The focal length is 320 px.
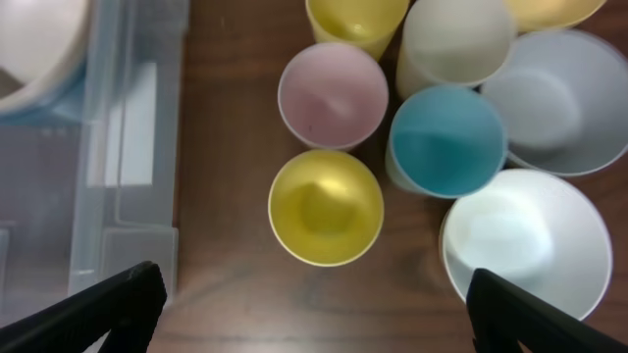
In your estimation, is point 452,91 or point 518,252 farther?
point 518,252

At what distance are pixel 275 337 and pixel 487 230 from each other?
211 millimetres

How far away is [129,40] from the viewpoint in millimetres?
317

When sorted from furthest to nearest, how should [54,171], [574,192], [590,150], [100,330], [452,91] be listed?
[54,171]
[590,150]
[574,192]
[452,91]
[100,330]

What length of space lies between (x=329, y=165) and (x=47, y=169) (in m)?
0.284

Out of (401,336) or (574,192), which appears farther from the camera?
(401,336)

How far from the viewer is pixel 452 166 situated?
273 mm

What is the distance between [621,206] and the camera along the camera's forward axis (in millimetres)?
277

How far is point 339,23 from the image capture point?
0.303m

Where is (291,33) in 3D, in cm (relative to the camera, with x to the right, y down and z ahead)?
(-1.9, -14.2, 31.9)

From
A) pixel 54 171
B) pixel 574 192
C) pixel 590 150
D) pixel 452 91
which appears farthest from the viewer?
pixel 54 171

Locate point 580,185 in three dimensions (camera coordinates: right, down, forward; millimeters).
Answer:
(242, 10, 283)

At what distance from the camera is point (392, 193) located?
0.955ft

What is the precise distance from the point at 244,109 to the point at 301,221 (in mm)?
123

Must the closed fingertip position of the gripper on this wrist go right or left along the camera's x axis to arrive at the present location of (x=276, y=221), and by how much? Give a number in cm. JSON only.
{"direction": "left", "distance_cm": 2.4}

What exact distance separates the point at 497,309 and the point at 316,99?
248mm

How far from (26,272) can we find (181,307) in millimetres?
154

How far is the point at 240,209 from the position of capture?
0.298 metres

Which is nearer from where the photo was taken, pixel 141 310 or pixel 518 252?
pixel 141 310

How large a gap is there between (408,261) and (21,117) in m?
0.332

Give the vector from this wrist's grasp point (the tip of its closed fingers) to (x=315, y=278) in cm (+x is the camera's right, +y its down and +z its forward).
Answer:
(0.4, 5.8, 19.1)

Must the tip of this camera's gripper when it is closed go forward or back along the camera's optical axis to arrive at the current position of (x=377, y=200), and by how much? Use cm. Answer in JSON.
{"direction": "forward", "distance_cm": 12.1}

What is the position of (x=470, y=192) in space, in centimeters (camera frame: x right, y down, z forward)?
(10.3, 1.1, 20.4)

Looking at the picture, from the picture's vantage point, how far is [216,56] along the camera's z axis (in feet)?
1.056

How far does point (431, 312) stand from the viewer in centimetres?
27.6

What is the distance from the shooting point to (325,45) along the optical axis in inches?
8.81

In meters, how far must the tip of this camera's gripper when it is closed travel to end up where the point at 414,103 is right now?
0.171
